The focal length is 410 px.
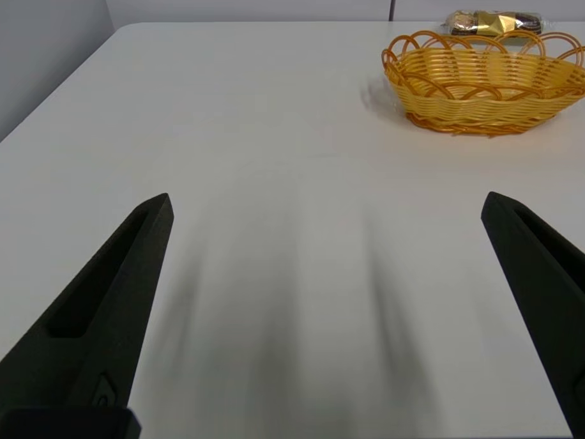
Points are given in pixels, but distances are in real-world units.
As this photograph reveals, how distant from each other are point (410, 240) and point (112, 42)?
18.66 inches

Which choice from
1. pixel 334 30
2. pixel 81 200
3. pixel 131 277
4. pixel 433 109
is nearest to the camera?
pixel 131 277

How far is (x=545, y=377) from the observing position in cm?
18.0

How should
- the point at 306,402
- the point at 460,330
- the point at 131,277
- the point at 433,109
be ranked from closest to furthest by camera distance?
the point at 131,277
the point at 306,402
the point at 460,330
the point at 433,109

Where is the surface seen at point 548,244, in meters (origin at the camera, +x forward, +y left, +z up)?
(0.094, -0.060, -0.006)

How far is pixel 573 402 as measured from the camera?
0.08m

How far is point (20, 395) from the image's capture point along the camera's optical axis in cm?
6.3

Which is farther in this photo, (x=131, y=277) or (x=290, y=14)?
(x=290, y=14)

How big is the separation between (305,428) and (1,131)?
358 millimetres

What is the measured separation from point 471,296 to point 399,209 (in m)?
0.08

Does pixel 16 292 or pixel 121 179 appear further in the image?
pixel 121 179

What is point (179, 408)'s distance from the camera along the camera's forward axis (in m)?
0.17

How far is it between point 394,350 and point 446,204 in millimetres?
121

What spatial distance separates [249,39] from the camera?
52.7 centimetres

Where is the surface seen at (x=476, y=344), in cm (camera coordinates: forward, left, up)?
(19.4, -8.9, -6.0)

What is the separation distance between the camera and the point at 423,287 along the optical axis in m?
0.22

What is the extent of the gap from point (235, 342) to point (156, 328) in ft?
0.14

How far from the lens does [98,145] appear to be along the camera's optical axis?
33.9 centimetres

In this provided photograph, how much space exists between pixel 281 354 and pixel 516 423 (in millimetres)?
104

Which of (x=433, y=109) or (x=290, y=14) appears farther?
(x=290, y=14)

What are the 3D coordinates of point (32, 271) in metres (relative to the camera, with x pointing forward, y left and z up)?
(0.237, 0.148, -0.030)

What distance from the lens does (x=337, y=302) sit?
8.47 inches

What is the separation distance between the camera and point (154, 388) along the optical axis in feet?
0.60
